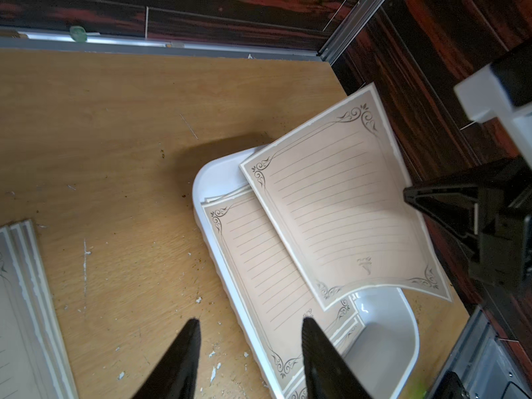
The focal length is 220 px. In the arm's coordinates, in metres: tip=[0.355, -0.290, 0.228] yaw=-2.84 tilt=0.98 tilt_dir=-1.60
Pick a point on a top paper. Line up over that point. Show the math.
Top paper: at (328, 179)
Spot straight below the gripper: (172, 318)
Offset right in the image ≈ 0.138 m
Offset up in the image ≈ 0.138 m
Image right, in the arm's axes = (cos(yaw), sin(yaw)) = (cos(-2.84), sin(-2.84)) = (-0.955, -0.297)
Image up, in the arm's axes = (-sin(yaw), cos(yaw)) = (0.297, -0.955)
Move = offset right * image right + offset up * image up = 0.138 * (-0.955, -0.297) + 0.138 * (0.297, -0.955) = (-0.091, -0.173) m
Target = tip + move = (0.355, -0.290) + (-0.091, -0.173) = (0.264, -0.463) m
Length of the move = sqrt((-0.091)^2 + (-0.173)^2) = 0.195 m
Lined up before the move (within 0.02 m)? 0.195 >= 0.02, so no
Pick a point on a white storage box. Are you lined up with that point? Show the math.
White storage box: at (381, 356)
Spot straight below the gripper: (172, 318)
Offset right in the image ≈ 0.295 m
Offset up in the image ≈ -0.050 m
Image right, in the arm's axes = (cos(yaw), sin(yaw)) = (cos(-2.84), sin(-2.84)) = (-0.955, -0.297)
Image up, in the arm's axes = (-sin(yaw), cos(yaw)) = (0.297, -0.955)
Move = offset right * image right + offset up * image up = 0.295 * (-0.955, -0.297) + (-0.050) * (0.297, -0.955) = (-0.297, -0.040) m
Target = tip + move = (0.355, -0.290) + (-0.297, -0.040) = (0.058, -0.330) m
Length of the move = sqrt((-0.297)^2 + (-0.040)^2) = 0.300 m
Lined up (within 0.02 m)? 0.300 >= 0.02, so no
